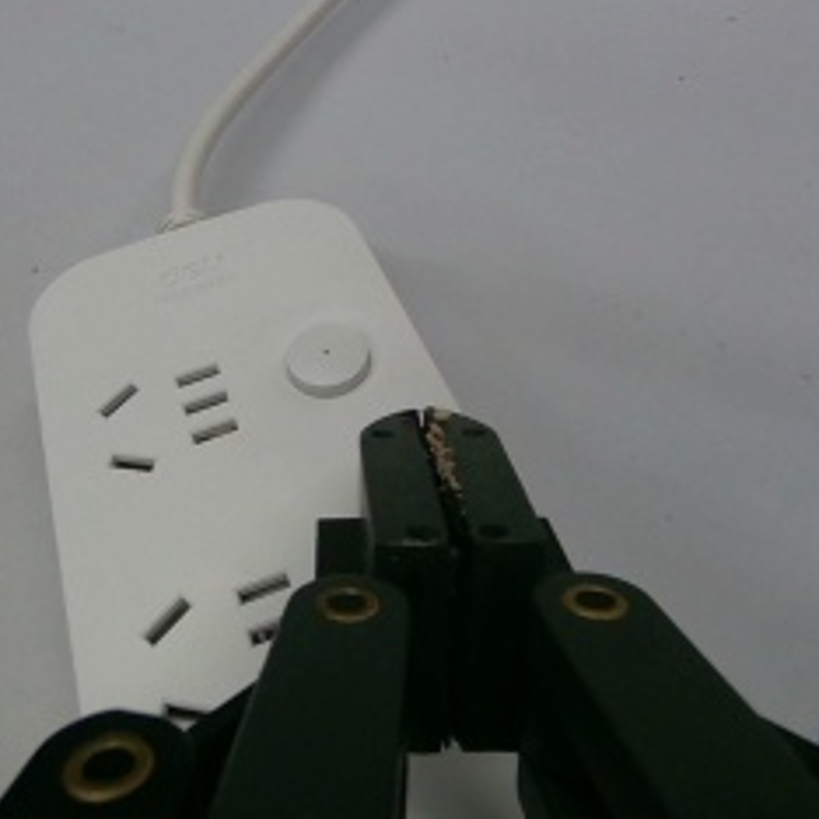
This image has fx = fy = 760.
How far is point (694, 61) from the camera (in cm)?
22.3
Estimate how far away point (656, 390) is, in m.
0.159
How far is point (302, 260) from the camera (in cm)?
14.7
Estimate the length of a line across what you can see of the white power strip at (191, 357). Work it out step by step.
Physical size ≈ 6.8 cm
Edges: (35, 381), (412, 325)
Size in pixels = sqrt((412 - 35)^2 + (381 - 325)^2) = 381 px
